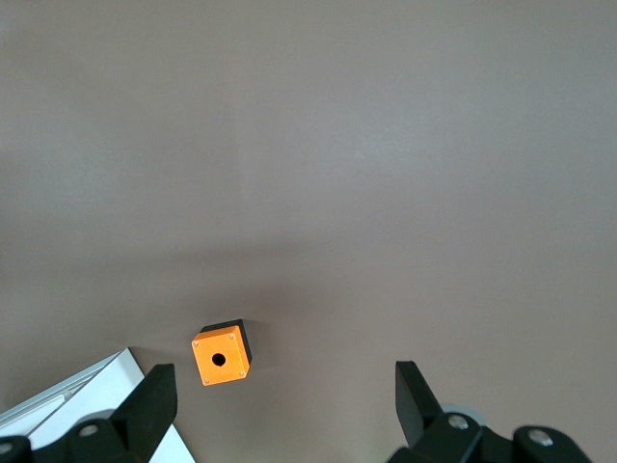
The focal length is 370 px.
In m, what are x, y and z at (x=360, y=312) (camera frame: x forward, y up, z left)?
(0.631, -0.134, -0.083)

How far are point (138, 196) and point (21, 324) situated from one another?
31.3 centimetres

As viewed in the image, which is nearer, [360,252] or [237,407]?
[360,252]

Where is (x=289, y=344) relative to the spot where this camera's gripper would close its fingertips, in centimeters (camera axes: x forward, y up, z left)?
(47.8, -13.3, 2.6)

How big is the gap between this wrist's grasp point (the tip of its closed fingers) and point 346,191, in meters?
0.465

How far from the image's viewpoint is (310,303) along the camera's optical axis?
0.631 metres

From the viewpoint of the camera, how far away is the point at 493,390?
2.111 ft

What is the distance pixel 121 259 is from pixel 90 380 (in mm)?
193

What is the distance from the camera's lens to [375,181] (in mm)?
603

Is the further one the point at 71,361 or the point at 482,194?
the point at 71,361

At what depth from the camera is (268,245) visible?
62.1 centimetres

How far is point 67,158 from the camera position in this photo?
1.998 feet

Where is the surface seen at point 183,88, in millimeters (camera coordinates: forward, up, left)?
(591, 231, 203)

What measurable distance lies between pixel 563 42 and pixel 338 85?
350 mm

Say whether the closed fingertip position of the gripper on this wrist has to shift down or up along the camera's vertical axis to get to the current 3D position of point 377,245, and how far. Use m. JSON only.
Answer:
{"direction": "up", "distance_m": 0.039}

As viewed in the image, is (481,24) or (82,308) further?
(82,308)

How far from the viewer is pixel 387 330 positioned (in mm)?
635

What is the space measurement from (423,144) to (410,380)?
0.522 m

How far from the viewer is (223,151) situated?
1.977ft

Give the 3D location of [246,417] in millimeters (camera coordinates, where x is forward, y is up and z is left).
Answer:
(662, -328, 115)

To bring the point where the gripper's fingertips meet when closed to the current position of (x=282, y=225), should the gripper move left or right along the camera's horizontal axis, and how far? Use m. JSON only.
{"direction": "left", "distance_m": 0.035}

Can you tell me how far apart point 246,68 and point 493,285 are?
1.755 feet

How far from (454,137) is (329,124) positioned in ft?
0.657

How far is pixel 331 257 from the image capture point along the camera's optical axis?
2.036ft

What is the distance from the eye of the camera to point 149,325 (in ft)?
2.109
